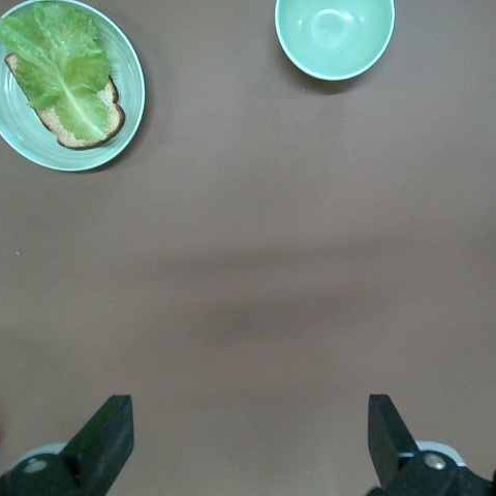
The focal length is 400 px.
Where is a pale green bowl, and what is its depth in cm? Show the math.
Location: (334, 38)
Opposite edges: (279, 40), (389, 40)
Apparent span = 389 − 279 = 110 px
Real span ≈ 12.6 cm
Depth = focal length × real span ÷ apparent span = 400 × 12.6 ÷ 110 = 45.8 cm
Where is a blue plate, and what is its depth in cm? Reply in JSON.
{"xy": [16, 121], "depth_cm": 50.2}
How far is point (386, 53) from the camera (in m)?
0.51
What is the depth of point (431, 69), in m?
0.51
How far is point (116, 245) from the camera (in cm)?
55.0
